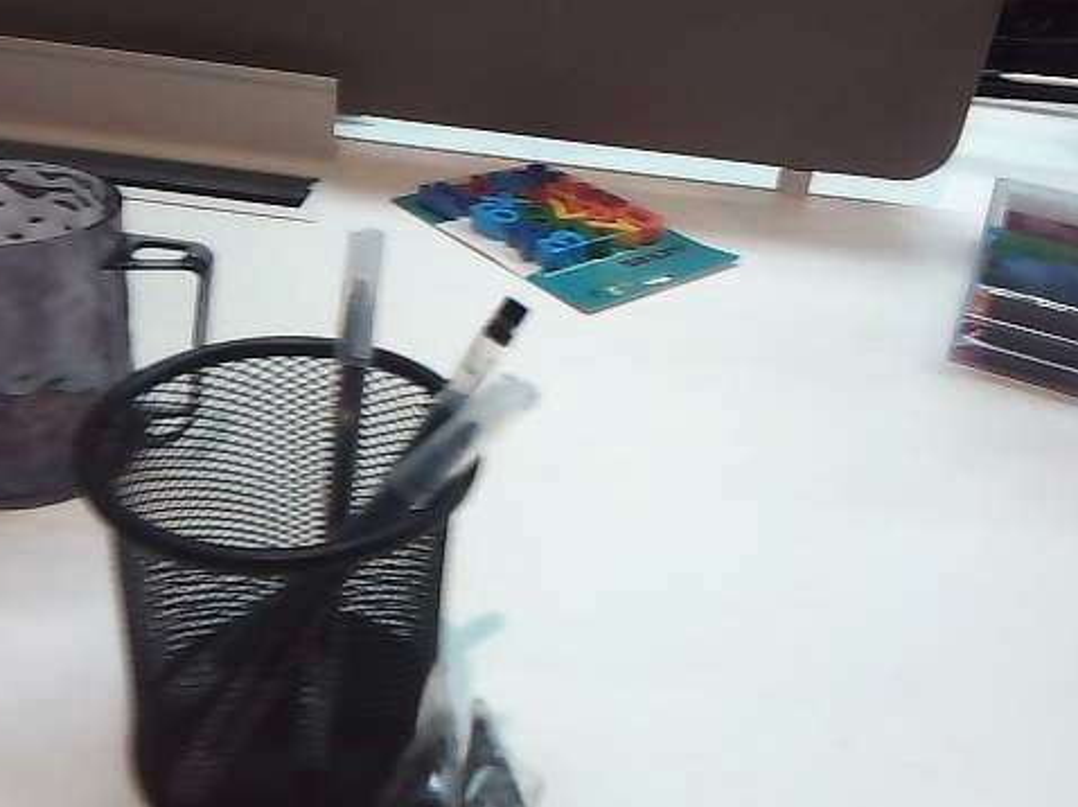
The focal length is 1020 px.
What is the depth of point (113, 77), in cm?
66.7
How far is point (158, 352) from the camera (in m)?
0.450
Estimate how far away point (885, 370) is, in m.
0.512
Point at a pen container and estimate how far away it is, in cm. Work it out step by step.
Pixel: (278, 618)
Edges: (127, 626), (441, 565)
Size in pixels = √((441 − 127)² + (626 − 565)²) = 320 px
Real size ≈ 7.0 cm
Distance = focal length × real size / size in pixels = 1020 × 7.0 / 320 = 22.3 cm
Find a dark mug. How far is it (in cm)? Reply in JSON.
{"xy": [3, 260], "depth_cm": 30.7}
